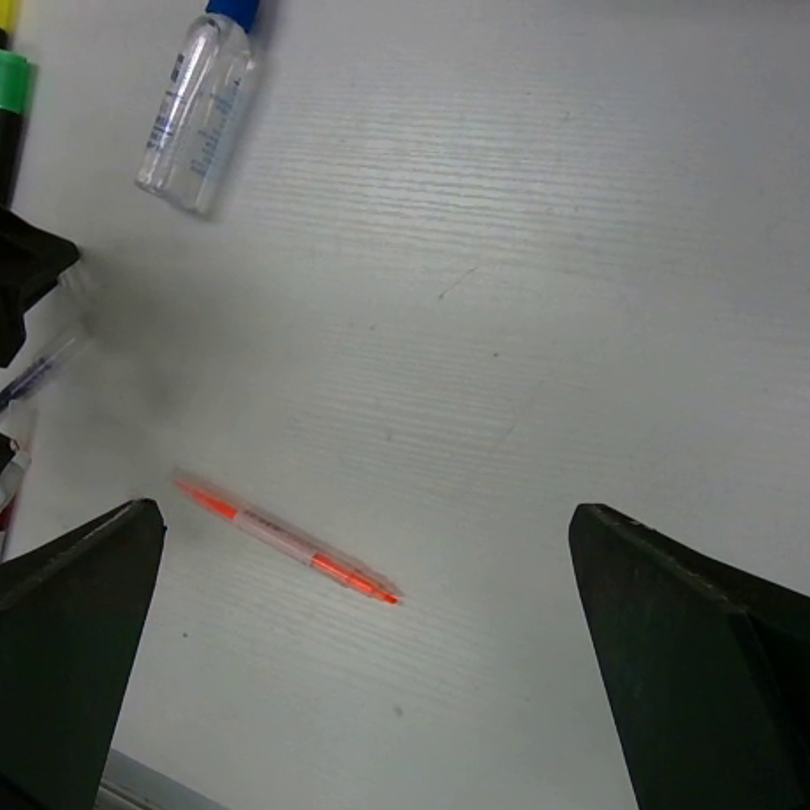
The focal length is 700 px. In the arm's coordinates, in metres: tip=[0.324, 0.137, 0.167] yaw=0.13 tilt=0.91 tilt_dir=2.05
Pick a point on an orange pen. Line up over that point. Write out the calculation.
Orange pen: pixel (259, 527)
Where the gripper would land: (523, 459)
Gap right in the image ≈ -0.133 m
Gap up in the image ≈ -0.037 m
Image right, in the arm's axes = (cos(yaw), sin(yaw)) = (cos(0.13), sin(0.13)) = (0.992, 0.130)
Image up, in the arm's axes = (-sin(yaw), cos(yaw)) = (-0.130, 0.992)
Move = gap right × image right + gap up × image up = -0.133 × (0.992, 0.130) + (-0.037) × (-0.130, 0.992) = (-0.127, -0.054) m
Goal = tip + move = (0.324, 0.137) + (-0.127, -0.054) = (0.197, 0.083) m
Length of the move = √((-0.127)² + (-0.054)²) = 0.138 m
Lined up before moving (within 0.02 m)? 0.138 ≥ 0.02, so no
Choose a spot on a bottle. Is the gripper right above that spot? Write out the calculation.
Bottle: pixel (210, 92)
Where the gripper would land: (523, 459)
Gap right in the image ≈ -0.145 m
Gap up in the image ≈ 0.175 m
Image right, in the arm's axes = (cos(yaw), sin(yaw)) = (cos(0.13), sin(0.13)) = (0.992, 0.130)
Image up, in the arm's axes = (-sin(yaw), cos(yaw)) = (-0.130, 0.992)
Move = gap right × image right + gap up × image up = -0.145 × (0.992, 0.130) + 0.175 × (-0.130, 0.992) = (-0.167, 0.155) m
Goal = tip + move = (0.324, 0.137) + (-0.167, 0.155) = (0.157, 0.292) m
Length of the move = √((-0.167)² + 0.155²) = 0.228 m
Lined up (within 0.02 m)? 0.228 ≥ 0.02, so no
